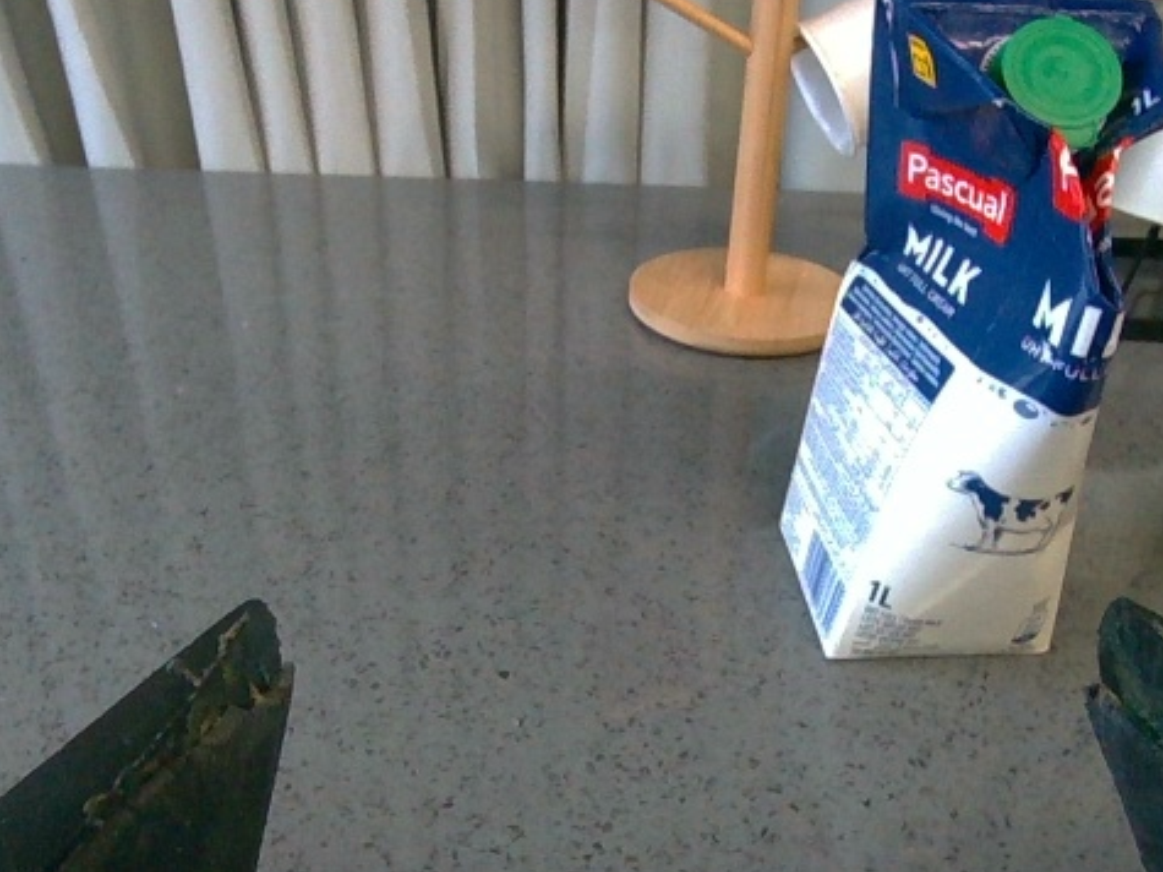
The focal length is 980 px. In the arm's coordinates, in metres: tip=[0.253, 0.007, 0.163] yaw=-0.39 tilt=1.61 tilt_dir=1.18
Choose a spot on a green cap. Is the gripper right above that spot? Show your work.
Green cap: at (1056, 64)
Where the gripper would land: below the image
Error right in the image ≈ 0.104 m
Error up in the image ≈ 0.165 m
Image right, in the arm's axes = (cos(yaw), sin(yaw)) = (cos(-0.39), sin(-0.39)) = (0.925, -0.380)
Image up, in the arm's axes = (-sin(yaw), cos(yaw)) = (0.380, 0.925)
Move = error right × image right + error up × image up = 0.104 × (0.925, -0.380) + 0.165 × (0.380, 0.925) = (0.159, 0.113) m
Goal = tip + move = (0.253, 0.007) + (0.159, 0.113) = (0.412, 0.120) m
Length of the move = √(0.159² + 0.113²) = 0.195 m
Lined up (within 0.02 m)? 0.195 ≥ 0.02, so no
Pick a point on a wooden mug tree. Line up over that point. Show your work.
Wooden mug tree: at (740, 297)
Where the gripper would land: below the image
Error right in the image ≈ 0.081 m
Error up in the image ≈ 0.416 m
Image right, in the arm's axes = (cos(yaw), sin(yaw)) = (cos(-0.39), sin(-0.39)) = (0.925, -0.380)
Image up, in the arm's axes = (-sin(yaw), cos(yaw)) = (0.380, 0.925)
Move = error right × image right + error up × image up = 0.081 × (0.925, -0.380) + 0.416 × (0.380, 0.925) = (0.233, 0.354) m
Goal = tip + move = (0.253, 0.007) + (0.233, 0.354) = (0.486, 0.361) m
Length of the move = √(0.233² + 0.354²) = 0.424 m
Lined up before the move (within 0.02 m)? 0.424 ≥ 0.02, so no
